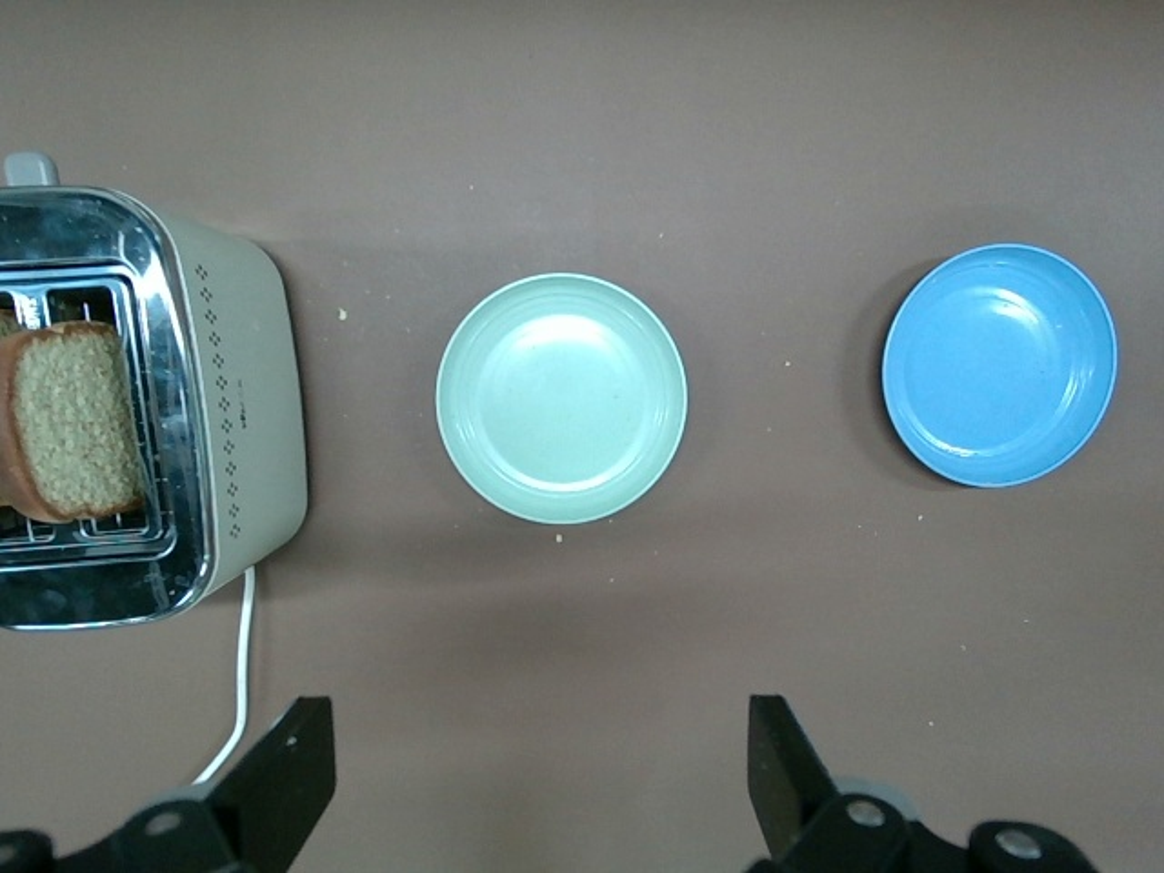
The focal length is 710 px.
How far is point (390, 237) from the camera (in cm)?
56.0
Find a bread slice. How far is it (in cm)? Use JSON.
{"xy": [70, 459], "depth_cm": 37.0}
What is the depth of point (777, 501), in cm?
60.2
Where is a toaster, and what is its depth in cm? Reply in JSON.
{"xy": [191, 295], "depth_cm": 40.1}
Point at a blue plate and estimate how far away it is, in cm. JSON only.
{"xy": [1001, 346], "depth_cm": 58.6}
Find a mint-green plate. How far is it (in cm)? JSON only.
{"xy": [559, 382], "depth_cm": 57.5}
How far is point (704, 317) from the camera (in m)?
0.58
